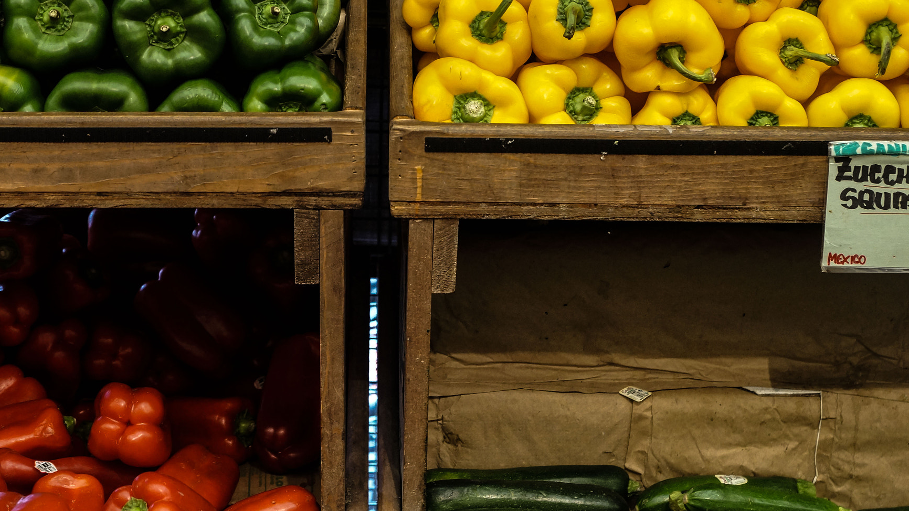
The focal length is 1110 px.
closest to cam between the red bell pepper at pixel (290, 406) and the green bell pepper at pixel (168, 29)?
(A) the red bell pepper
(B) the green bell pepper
B
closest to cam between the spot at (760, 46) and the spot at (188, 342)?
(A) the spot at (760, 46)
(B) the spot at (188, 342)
A
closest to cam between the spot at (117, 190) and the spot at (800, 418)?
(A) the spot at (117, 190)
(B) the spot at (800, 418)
A
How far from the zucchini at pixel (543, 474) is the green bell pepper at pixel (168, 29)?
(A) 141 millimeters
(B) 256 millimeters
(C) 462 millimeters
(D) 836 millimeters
C
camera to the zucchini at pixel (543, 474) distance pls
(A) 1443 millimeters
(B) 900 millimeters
B
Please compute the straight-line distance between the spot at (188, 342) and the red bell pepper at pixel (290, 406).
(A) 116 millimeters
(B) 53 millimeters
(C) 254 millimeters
A
